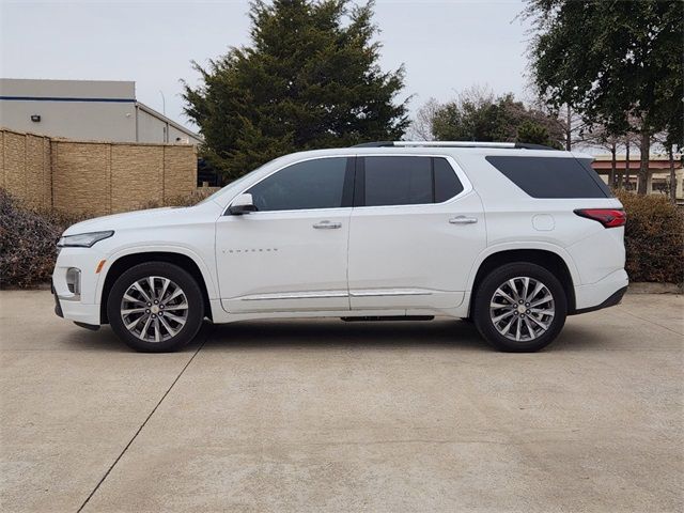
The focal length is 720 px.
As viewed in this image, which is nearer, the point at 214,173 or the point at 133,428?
the point at 133,428

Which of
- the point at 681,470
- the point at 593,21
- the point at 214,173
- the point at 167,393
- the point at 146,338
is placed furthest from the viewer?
the point at 214,173

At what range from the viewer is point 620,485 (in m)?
3.79

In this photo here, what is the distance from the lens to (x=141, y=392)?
209 inches

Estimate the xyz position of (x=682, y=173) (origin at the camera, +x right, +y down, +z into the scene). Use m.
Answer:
(28.97, -7.05, 61.47)

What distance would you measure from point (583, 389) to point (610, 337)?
2.20m

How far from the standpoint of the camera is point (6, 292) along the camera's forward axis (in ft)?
32.4

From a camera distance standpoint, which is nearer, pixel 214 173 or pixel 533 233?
pixel 533 233

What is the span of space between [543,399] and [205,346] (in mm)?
3183

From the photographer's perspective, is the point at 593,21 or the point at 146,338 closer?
the point at 146,338

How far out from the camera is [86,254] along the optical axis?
6.39m

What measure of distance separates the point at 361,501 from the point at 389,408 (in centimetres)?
145

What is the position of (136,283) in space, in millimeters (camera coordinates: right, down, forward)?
(-1812, 240, 6359)

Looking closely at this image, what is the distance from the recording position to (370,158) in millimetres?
6773

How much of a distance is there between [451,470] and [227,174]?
2516cm

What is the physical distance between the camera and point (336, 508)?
3514 mm

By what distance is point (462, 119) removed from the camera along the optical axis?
45.2m

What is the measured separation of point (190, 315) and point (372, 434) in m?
2.50

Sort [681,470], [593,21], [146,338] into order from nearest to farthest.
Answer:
[681,470] < [146,338] < [593,21]

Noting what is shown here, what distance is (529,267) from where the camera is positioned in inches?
258

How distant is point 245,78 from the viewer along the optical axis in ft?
87.5

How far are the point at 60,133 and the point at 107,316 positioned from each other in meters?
27.1

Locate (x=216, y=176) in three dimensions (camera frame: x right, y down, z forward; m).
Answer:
(-5.98, -3.79, 34.38)
